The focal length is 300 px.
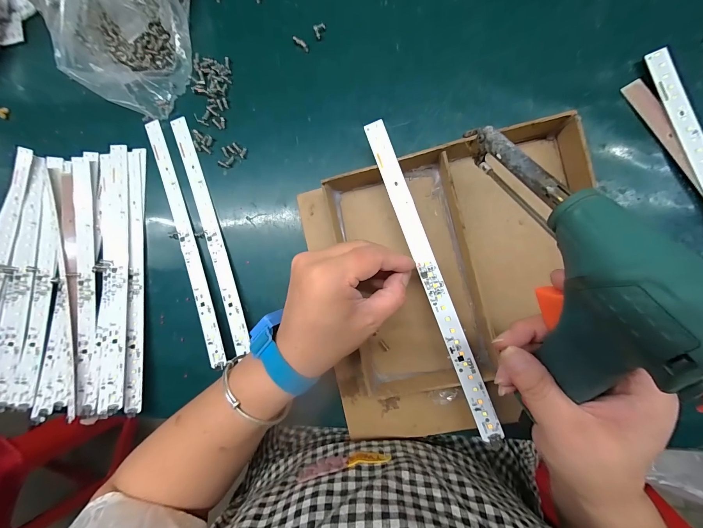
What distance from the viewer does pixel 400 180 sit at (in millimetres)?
265

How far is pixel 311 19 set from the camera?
0.319m

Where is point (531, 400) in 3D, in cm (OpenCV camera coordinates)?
(10.8, 8.1, 17.9)

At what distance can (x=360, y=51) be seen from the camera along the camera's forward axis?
31.2 centimetres

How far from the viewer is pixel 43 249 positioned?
353mm

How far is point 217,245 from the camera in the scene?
324mm

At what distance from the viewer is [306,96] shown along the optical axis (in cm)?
31.8

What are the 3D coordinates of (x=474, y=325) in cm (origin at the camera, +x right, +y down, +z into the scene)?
(11.6, 5.8, 28.2)

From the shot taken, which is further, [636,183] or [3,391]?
[3,391]

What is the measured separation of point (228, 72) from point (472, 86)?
0.262 m

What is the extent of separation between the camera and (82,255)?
340 mm

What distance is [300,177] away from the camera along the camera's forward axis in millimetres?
317

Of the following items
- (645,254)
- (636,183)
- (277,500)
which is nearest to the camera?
(645,254)

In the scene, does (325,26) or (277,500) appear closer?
(277,500)

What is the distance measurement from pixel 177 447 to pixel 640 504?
32.0 cm

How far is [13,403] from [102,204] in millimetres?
242

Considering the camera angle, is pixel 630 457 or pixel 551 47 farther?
pixel 551 47

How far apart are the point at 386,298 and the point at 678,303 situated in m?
0.148

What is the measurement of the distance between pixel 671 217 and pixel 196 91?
0.485 metres

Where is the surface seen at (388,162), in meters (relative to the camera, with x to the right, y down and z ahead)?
(0.033, -0.090, 0.266)

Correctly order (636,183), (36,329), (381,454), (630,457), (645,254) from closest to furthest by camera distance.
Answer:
(645,254) < (630,457) < (381,454) < (636,183) < (36,329)

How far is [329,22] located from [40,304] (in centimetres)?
45.5

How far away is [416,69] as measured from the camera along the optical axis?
304 millimetres
